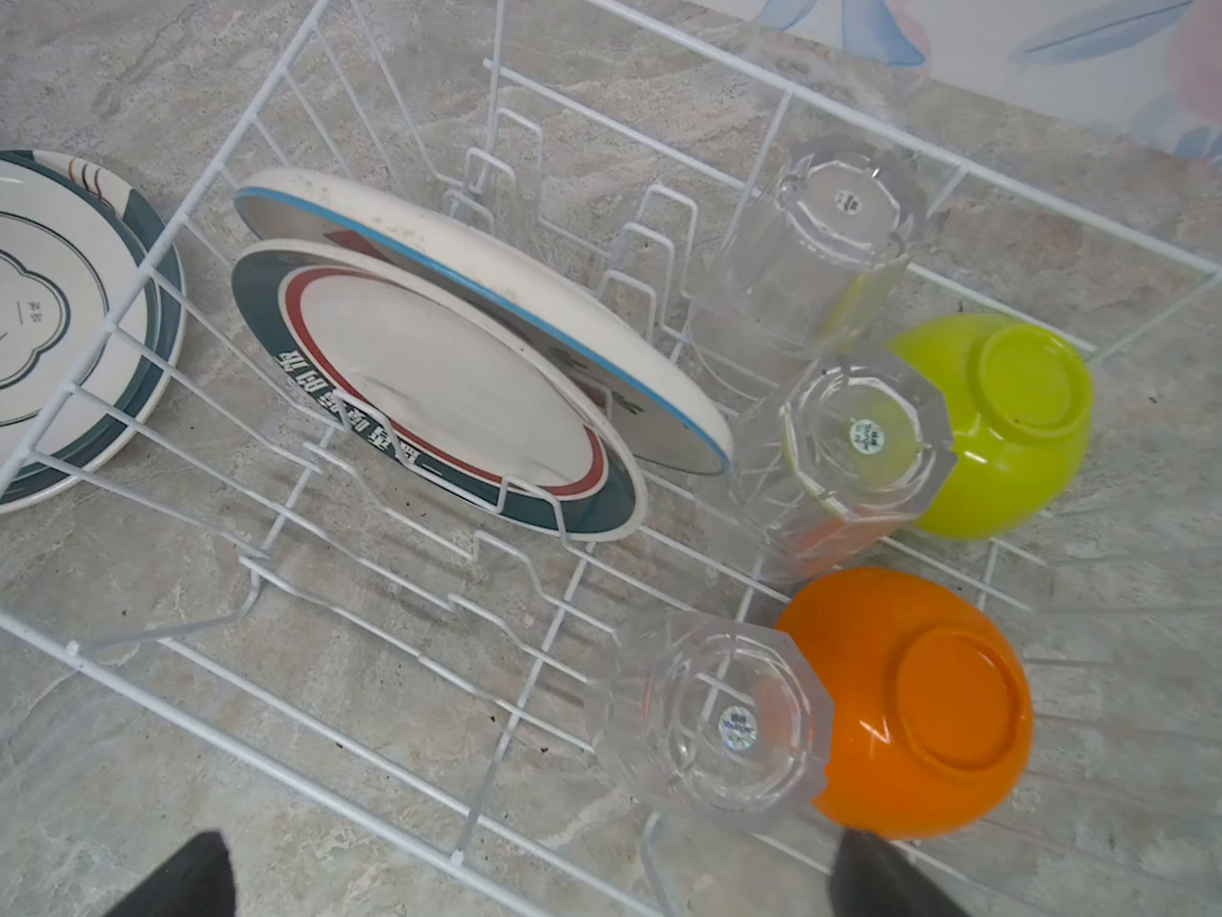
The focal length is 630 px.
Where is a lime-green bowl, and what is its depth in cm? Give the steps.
Pixel: (1013, 379)
Opposite edges: (983, 313), (1014, 525)
Span in pixels = √((1014 − 983)² + (525 − 313)²) = 214 px
Actual span ≈ 9.5 cm
Depth = focal length × actual span ÷ span in pixels = 630 × 9.5 ÷ 214 = 28.0 cm
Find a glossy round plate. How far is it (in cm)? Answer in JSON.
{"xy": [497, 430], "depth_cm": 27.5}
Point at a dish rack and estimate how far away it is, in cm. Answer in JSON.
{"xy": [453, 99], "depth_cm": 41.1}
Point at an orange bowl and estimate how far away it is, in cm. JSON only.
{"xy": [913, 659], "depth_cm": 25.6}
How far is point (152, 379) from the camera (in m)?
0.330
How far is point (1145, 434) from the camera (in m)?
0.375
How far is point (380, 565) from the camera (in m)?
0.337
